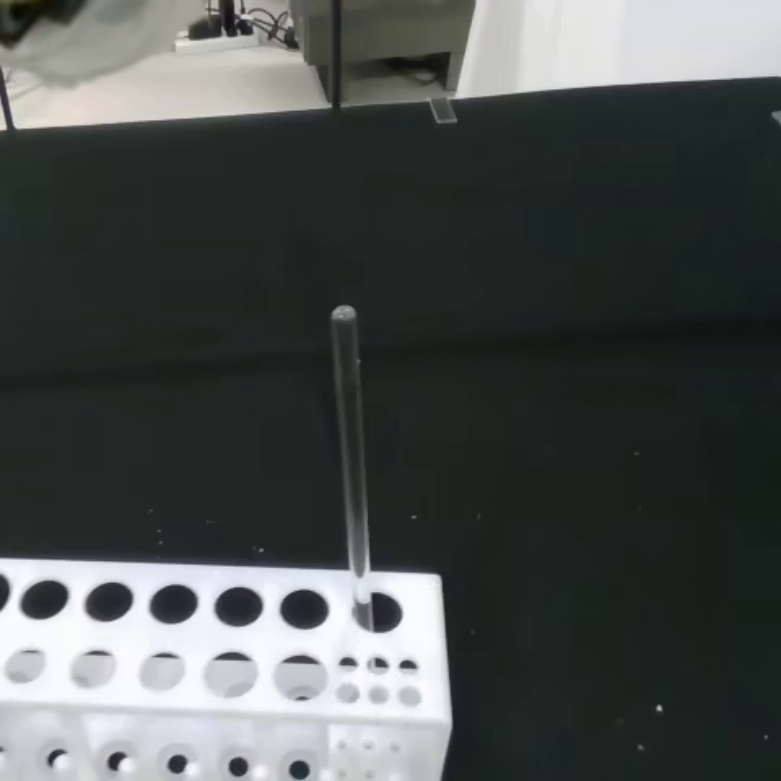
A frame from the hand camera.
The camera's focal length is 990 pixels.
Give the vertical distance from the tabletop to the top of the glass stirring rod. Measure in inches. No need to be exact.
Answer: 10in
